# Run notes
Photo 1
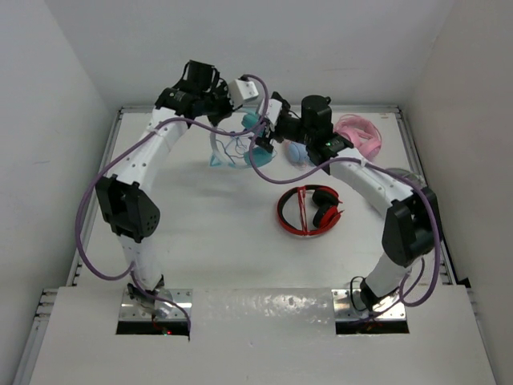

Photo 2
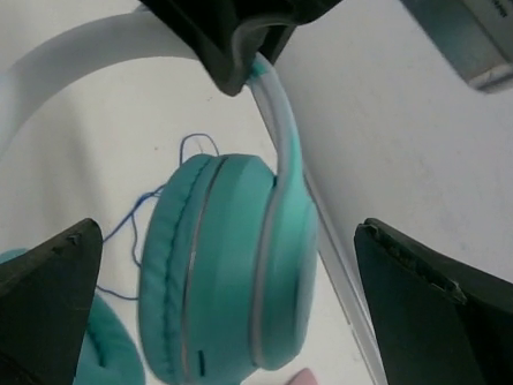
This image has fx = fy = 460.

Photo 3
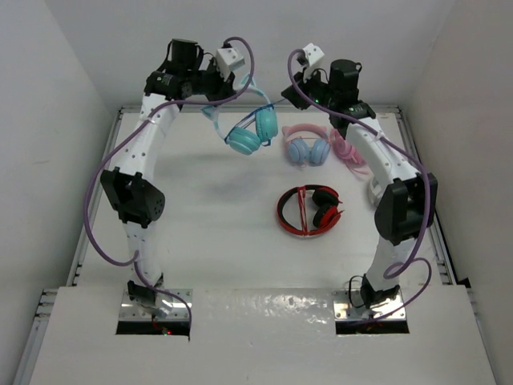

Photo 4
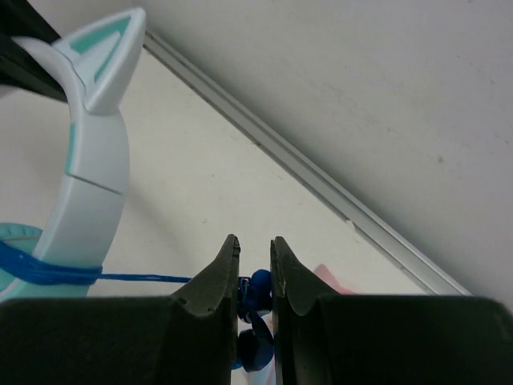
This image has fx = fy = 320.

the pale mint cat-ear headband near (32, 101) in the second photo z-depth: 21.3 cm.
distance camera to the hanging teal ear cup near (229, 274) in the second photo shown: 13.7 cm.
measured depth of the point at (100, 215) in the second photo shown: 42.7 cm.
